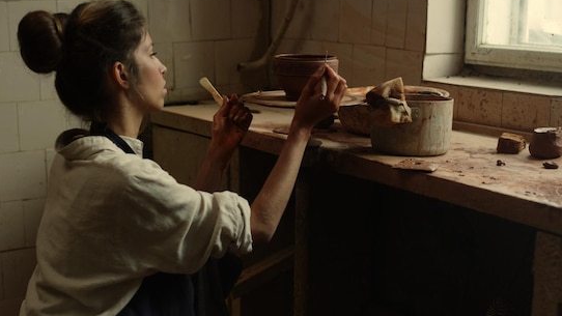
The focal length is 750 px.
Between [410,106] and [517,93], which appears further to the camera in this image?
[517,93]

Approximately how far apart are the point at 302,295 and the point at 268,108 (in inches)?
34.1

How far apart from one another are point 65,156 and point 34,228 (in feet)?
4.53

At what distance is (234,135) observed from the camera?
6.68ft

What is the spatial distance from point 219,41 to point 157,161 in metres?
0.61

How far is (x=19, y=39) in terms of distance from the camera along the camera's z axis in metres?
1.67

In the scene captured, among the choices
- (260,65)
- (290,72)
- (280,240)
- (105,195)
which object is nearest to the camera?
(105,195)

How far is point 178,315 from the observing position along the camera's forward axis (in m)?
1.76

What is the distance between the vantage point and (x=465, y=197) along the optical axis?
178 cm

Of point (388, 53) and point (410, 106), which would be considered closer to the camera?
point (410, 106)

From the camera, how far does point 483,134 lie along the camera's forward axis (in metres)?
2.51

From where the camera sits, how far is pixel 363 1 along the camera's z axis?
295 centimetres

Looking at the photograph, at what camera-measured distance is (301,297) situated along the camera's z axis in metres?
2.35

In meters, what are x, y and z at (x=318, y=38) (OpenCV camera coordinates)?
(0.16, -0.51, 3.20)

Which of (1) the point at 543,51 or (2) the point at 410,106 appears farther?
(1) the point at 543,51

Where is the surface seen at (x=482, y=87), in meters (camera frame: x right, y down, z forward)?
(0.69, -0.24, 2.55)

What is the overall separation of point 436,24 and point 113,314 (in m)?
1.64

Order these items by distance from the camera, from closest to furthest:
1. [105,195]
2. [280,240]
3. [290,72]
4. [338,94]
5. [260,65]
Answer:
[105,195] → [338,94] → [290,72] → [280,240] → [260,65]

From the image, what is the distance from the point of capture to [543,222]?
5.30 feet

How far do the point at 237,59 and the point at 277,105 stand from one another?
1.27 metres

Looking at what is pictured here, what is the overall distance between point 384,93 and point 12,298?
177 cm

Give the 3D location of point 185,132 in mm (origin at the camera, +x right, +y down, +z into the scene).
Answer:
(-376, -102, 2931)

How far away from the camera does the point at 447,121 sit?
6.76 ft
